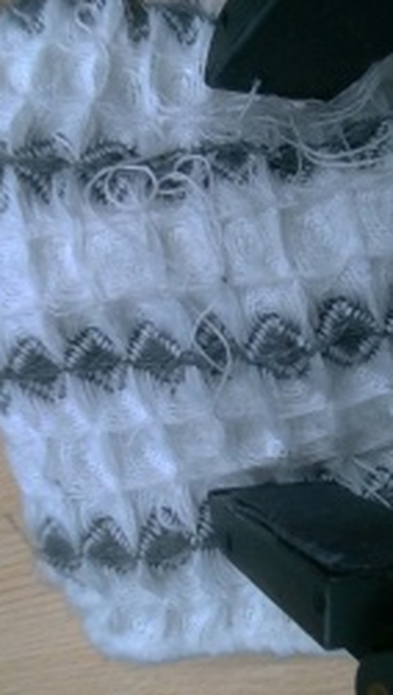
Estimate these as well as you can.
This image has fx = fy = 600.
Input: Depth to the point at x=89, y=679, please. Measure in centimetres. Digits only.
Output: 14.7
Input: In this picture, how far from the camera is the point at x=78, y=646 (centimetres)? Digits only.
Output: 14.8
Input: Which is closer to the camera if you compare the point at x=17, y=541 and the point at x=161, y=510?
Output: point at x=161, y=510
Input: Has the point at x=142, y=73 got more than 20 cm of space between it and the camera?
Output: No.
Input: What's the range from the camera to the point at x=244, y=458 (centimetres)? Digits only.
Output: 9.4
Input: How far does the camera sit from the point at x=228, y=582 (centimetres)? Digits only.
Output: 10.0
